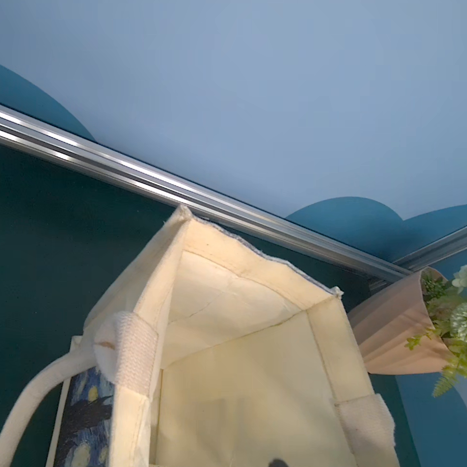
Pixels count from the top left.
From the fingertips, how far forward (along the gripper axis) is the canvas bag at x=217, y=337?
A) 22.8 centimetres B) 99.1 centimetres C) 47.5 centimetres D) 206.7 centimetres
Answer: A)
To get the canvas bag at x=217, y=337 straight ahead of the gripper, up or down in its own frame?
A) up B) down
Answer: B)
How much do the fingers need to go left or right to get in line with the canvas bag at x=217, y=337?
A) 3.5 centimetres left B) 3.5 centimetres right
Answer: B)
